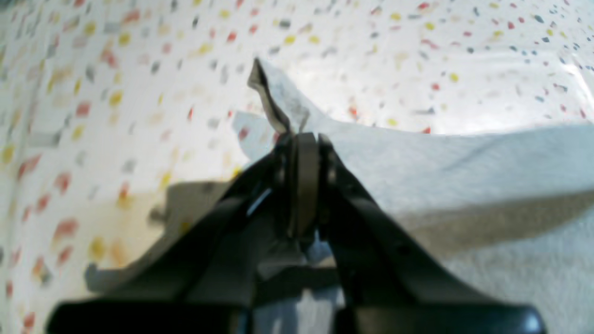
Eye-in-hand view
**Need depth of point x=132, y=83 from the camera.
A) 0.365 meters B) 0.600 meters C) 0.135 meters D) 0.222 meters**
D)

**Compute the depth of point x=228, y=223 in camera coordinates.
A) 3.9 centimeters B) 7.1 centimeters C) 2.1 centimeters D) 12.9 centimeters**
B)

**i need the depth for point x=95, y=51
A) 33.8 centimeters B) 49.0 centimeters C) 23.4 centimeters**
C)

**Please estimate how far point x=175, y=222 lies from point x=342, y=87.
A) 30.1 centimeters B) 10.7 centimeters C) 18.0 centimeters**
C)

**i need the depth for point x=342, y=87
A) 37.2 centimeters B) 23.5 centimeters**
B)

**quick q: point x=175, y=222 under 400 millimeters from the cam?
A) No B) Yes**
B)

